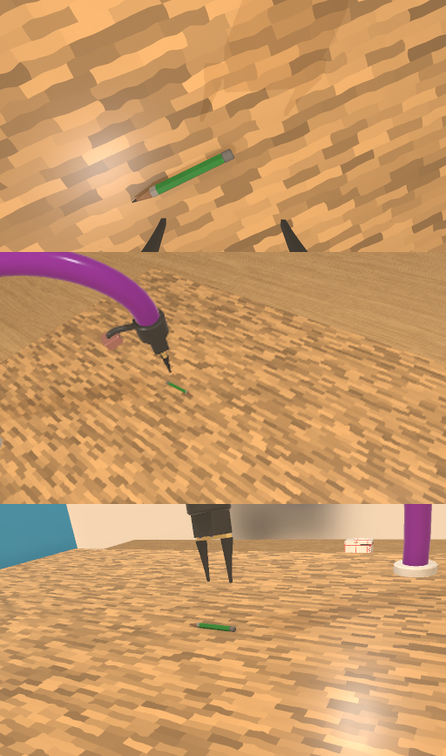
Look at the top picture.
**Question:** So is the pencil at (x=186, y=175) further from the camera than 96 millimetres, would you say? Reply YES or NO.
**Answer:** YES

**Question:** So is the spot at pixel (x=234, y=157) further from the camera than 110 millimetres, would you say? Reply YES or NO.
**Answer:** YES

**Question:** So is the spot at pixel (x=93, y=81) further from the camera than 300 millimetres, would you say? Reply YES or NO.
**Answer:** NO

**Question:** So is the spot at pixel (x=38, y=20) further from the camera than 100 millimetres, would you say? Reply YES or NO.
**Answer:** YES

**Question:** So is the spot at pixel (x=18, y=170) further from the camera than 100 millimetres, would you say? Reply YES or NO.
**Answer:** YES

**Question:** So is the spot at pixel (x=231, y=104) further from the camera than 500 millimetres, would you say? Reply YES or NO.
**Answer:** NO

